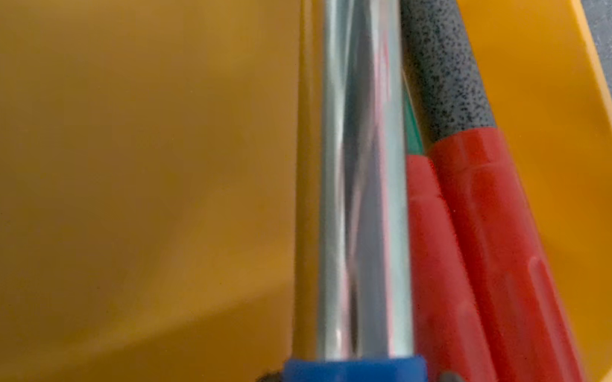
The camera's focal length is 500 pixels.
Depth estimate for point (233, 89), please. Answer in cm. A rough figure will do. That's 18 cm.
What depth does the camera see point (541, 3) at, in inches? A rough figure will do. 8 in.
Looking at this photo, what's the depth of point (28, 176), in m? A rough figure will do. Close to 0.15 m.
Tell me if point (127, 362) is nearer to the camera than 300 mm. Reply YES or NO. YES
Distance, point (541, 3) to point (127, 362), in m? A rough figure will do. ~0.19 m
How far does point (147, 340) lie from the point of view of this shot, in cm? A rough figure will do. 16 cm, roughly.
